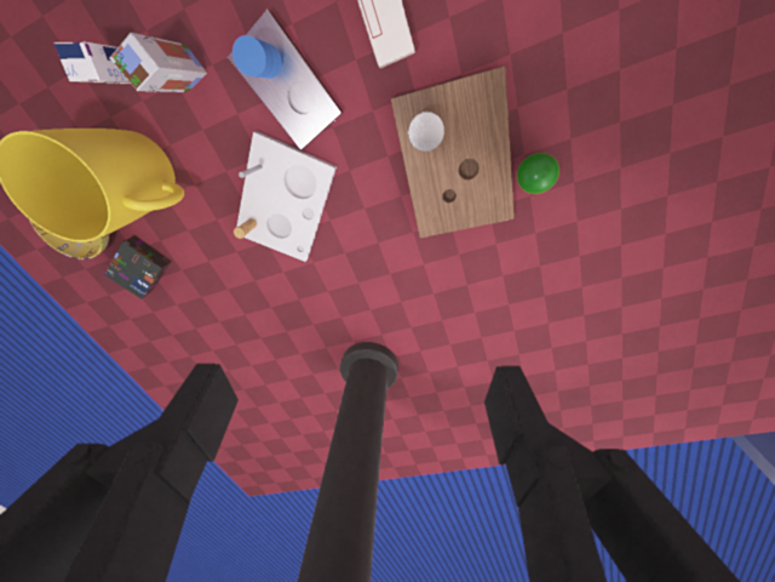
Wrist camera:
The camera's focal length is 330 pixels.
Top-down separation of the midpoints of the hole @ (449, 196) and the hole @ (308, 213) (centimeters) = 16.5 cm
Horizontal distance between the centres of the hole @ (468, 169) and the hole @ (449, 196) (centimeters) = 3.3 cm
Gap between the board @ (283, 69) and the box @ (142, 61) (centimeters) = 3.3 cm
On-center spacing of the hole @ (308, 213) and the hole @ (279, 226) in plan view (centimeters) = 4.1 cm
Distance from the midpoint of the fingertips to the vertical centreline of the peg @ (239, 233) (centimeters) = 18.6 cm
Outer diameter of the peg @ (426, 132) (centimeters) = 3.2 cm
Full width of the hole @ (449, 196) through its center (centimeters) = 1.5 cm
